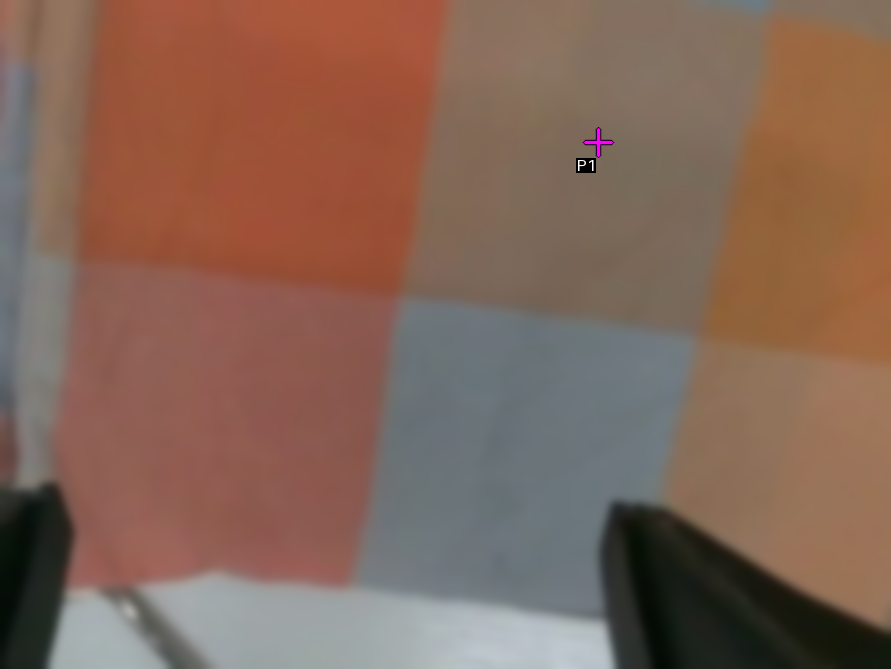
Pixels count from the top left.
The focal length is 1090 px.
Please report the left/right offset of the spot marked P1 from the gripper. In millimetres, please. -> 74mm right
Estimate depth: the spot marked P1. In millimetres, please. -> about 337mm
